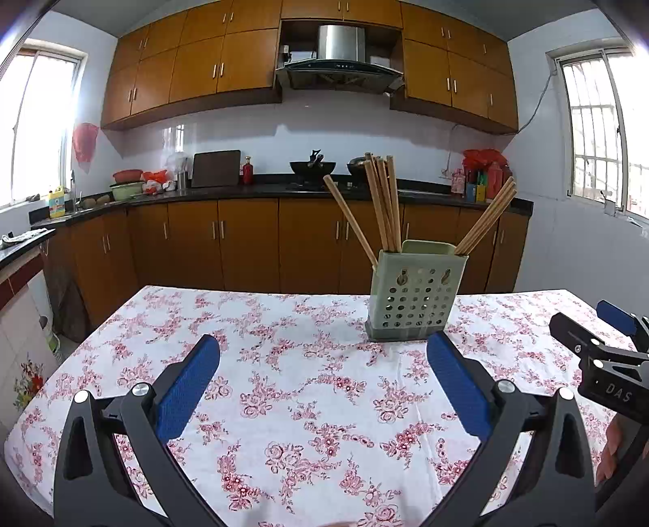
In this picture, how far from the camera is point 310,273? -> 1.60 m
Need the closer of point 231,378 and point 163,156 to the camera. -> point 231,378
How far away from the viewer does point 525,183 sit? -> 1.52 m
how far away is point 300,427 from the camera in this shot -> 0.22 m
